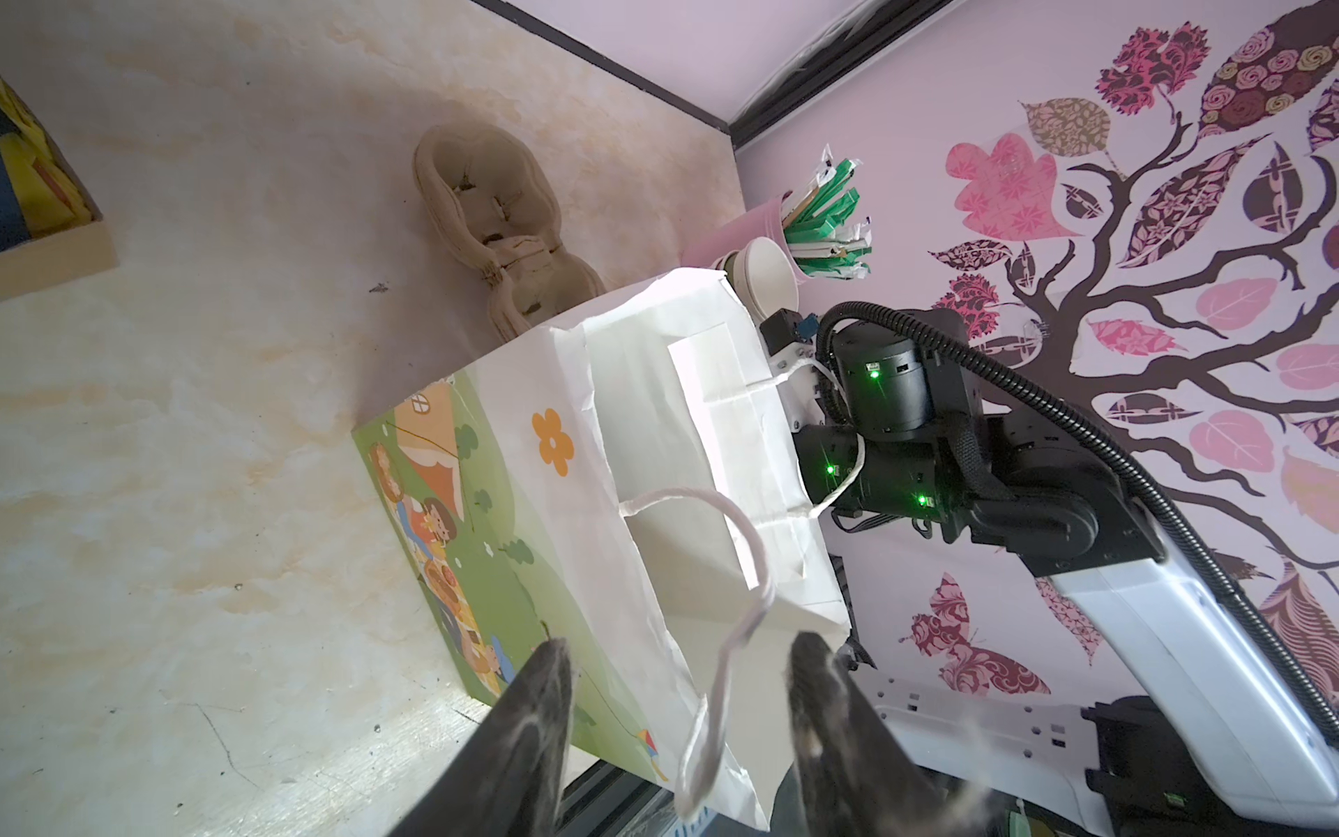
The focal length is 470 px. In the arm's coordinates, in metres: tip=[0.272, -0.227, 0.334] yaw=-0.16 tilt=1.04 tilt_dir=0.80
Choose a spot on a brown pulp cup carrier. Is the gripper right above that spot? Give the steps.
Brown pulp cup carrier: pixel (485, 190)
Going straight down, the gripper lands at: (332, 598)
Gap right in the image ≈ 0.049 m
Gap up in the image ≈ 0.317 m
Image right, in the arm's axes = (cos(yaw), sin(yaw)) = (cos(-0.16), sin(-0.16)) = (0.987, -0.159)
Image up, in the arm's axes = (-sin(yaw), cos(yaw)) = (0.159, 0.987)
Move = gap right × image right + gap up × image up = 0.049 × (0.987, -0.159) + 0.317 × (0.159, 0.987) = (0.099, 0.305) m
Goal = tip + move = (0.272, -0.227) + (0.099, 0.305) = (0.371, 0.078) m
Distance to move = √(0.099² + 0.305²) = 0.321 m
Lined up (within 0.02 m)? 0.321 ≥ 0.02, so no
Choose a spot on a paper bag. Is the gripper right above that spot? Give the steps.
Paper bag: pixel (499, 478)
Going straight down, the gripper lands at: (332, 598)
Gap right in the image ≈ 0.024 m
Gap up in the image ≈ 0.056 m
Image right, in the arm's axes = (cos(yaw), sin(yaw)) = (cos(-0.16), sin(-0.16)) = (0.987, -0.159)
Image up, in the arm's axes = (-sin(yaw), cos(yaw)) = (0.159, 0.987)
Move = gap right × image right + gap up × image up = 0.024 × (0.987, -0.159) + 0.056 × (0.159, 0.987) = (0.033, 0.051) m
Goal = tip + move = (0.272, -0.227) + (0.033, 0.051) = (0.305, -0.176) m
Distance to move = √(0.033² + 0.051²) = 0.061 m
Lined up (within 0.02 m)? 0.061 ≥ 0.02, so no
